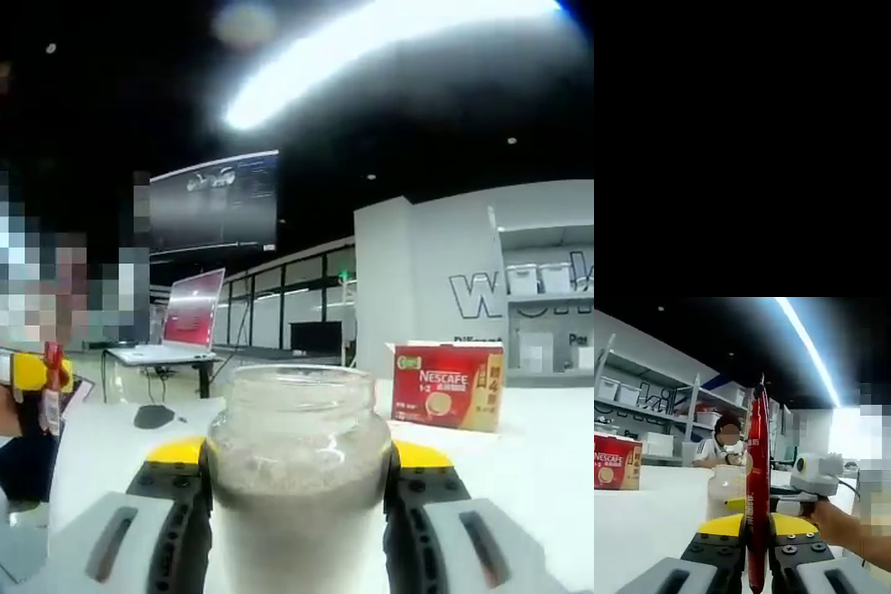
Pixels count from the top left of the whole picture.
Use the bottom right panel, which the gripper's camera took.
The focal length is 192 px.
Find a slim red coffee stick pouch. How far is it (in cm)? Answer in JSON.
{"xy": [757, 479], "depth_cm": 9.6}
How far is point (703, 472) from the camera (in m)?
1.338
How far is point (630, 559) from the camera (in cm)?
18.5
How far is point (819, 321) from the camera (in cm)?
237.2
